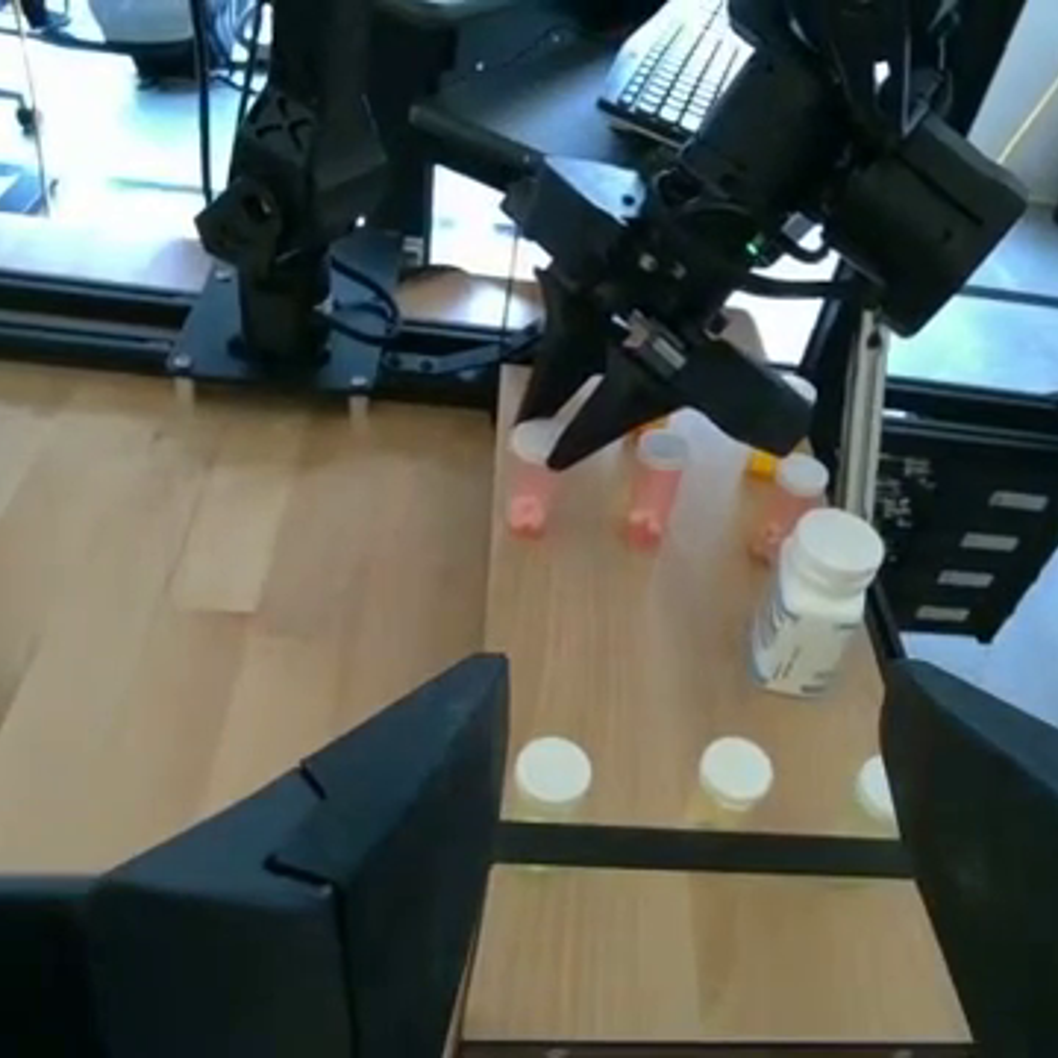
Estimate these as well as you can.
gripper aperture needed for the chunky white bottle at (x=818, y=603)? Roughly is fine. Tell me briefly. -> Looks like 4cm.
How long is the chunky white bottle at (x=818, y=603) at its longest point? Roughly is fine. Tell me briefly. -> About 9cm.
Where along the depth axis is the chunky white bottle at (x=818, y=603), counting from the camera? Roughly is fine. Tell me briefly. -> I'd say 42cm.
